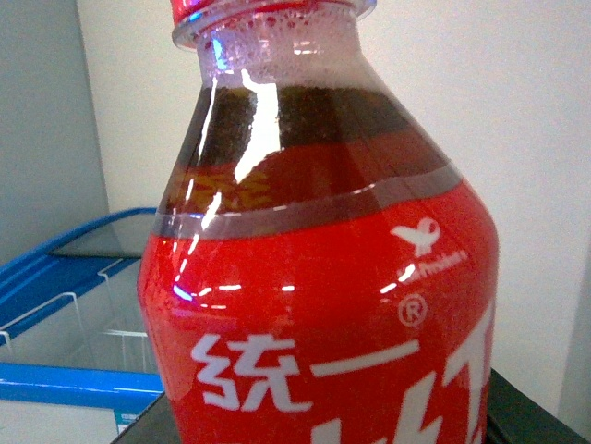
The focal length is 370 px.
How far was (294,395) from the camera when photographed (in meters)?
0.065
